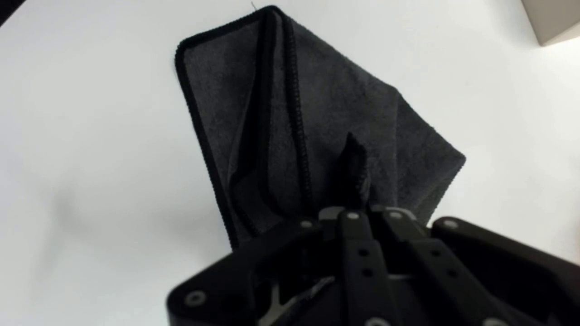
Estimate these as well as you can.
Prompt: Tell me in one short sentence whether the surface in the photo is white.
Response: Yes, the surface is white.

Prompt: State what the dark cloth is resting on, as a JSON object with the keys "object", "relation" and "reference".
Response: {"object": "dark cloth", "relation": "on", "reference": "white surface"}

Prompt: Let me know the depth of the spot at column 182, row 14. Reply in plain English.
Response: The camera is separated from the spot at column 182, row 14 by 0.24 m.

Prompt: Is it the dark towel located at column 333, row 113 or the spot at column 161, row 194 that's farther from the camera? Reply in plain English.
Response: Of the dark towel located at column 333, row 113 and the spot at column 161, row 194, the camera is farther from the spot at column 161, row 194.

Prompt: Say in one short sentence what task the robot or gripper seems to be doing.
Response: It seems to be handling or folding a dark cloth.

